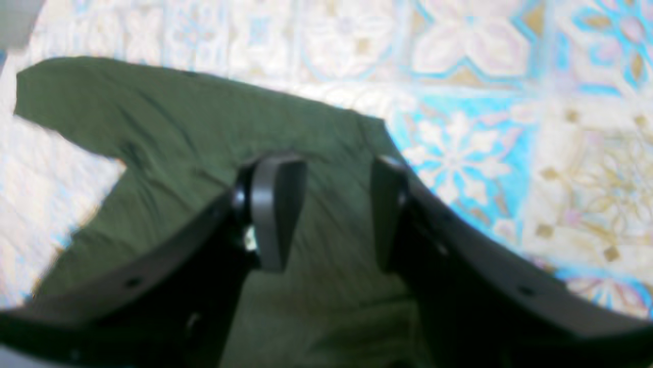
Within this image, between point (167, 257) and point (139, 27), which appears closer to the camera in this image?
point (167, 257)

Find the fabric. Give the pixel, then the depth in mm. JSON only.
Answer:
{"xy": [169, 133], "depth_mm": 267}

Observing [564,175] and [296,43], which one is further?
[296,43]

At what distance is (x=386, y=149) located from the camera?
0.20 meters

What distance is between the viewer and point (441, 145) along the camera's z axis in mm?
183

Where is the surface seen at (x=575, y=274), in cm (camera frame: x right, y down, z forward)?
(14.2, 5.2, 15.8)

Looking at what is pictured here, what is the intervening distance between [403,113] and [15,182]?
1.955ft

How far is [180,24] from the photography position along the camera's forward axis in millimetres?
283

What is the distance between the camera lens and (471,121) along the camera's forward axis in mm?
175

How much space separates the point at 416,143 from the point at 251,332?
0.715 ft

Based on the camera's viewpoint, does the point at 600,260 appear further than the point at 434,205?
Yes

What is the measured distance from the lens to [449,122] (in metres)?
0.18

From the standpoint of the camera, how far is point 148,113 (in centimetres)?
28.8

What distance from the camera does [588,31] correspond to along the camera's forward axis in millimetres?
149

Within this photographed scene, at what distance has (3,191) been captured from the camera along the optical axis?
0.45m

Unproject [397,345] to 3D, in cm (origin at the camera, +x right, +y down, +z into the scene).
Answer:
(5.1, 11.5, 20.0)

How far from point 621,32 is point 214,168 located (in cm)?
28.2

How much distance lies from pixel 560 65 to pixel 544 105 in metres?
0.02
